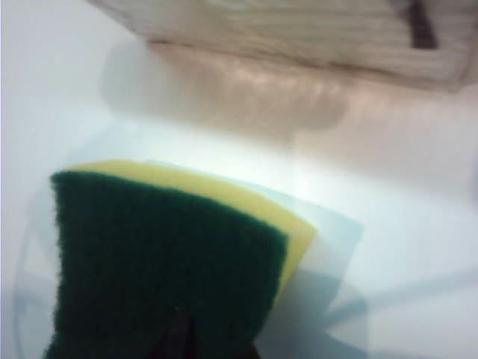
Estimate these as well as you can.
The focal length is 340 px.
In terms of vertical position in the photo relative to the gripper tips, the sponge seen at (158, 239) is further up.
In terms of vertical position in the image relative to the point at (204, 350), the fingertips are further up.
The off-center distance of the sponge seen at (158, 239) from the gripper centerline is 1.9 cm left.
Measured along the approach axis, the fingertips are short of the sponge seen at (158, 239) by 2.1 cm.
